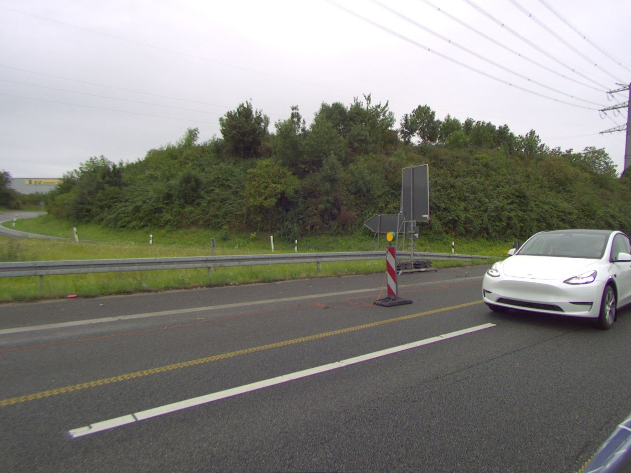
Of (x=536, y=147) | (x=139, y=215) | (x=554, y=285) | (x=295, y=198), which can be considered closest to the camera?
(x=554, y=285)

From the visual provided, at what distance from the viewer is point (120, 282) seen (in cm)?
961

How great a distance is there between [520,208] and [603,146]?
4786 centimetres

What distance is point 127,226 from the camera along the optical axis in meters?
37.5

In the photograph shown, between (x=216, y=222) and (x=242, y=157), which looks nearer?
(x=216, y=222)

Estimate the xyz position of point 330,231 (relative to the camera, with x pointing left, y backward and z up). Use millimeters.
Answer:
(-1309, -34085, 445)

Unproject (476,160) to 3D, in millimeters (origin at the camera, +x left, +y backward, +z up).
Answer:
(-19584, -47477, 8917)

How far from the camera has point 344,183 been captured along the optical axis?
125 feet

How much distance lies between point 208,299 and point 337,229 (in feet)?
85.3

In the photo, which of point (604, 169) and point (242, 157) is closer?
point (242, 157)

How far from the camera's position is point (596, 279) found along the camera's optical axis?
6.11 m

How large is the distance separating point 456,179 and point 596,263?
33745 millimetres

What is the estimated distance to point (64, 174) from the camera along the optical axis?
54693 mm

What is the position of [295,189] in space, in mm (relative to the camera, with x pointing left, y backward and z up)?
(1848, -35483, 4147)

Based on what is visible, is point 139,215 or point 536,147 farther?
point 536,147

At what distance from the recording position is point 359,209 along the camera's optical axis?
1397 inches

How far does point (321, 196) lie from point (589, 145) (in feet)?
203

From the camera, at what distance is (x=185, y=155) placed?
1813 inches

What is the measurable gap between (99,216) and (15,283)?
34.9m

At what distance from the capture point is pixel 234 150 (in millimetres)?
46951

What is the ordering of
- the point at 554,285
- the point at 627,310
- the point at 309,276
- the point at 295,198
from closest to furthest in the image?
the point at 554,285
the point at 627,310
the point at 309,276
the point at 295,198

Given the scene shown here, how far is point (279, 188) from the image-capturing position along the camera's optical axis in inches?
1319

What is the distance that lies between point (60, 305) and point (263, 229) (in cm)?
2720
